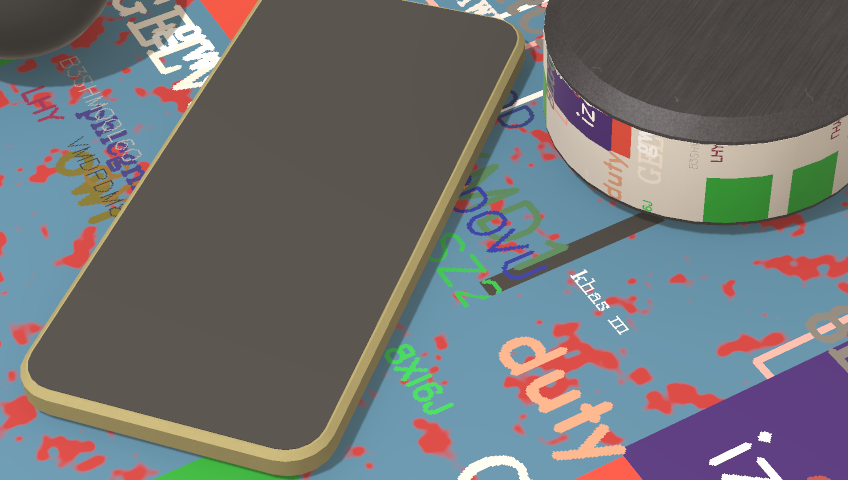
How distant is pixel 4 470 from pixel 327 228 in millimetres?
94

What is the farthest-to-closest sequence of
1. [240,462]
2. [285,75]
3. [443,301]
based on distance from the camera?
[285,75] > [443,301] > [240,462]

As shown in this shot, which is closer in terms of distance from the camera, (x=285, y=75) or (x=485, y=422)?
(x=485, y=422)

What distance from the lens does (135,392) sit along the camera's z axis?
1.381 feet

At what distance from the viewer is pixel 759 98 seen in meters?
0.441

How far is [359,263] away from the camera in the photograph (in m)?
0.446

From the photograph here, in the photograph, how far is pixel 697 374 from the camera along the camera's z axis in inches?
16.89

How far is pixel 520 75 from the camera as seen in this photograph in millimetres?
503

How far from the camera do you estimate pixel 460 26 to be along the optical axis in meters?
0.506

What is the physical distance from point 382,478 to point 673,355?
0.073 meters

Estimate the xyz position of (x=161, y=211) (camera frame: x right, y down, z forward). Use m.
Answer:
(-0.063, -0.007, 0.461)

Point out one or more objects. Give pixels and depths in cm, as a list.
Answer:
- phone (279, 232): 45.4 cm

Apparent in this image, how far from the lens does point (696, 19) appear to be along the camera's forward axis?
1.515 feet

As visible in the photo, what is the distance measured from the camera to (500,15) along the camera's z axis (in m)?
0.521

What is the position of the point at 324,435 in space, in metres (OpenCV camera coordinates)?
(-0.021, 0.042, 0.411)

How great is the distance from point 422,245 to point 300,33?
0.085 metres

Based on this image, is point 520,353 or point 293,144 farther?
point 293,144

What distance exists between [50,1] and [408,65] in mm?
93
